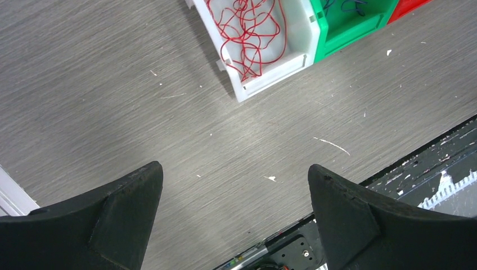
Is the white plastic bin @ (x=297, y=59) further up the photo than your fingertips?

yes

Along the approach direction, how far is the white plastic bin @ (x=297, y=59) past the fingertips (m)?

approximately 0.205 meters

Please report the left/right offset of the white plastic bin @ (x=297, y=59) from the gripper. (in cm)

right 8.1 centimeters

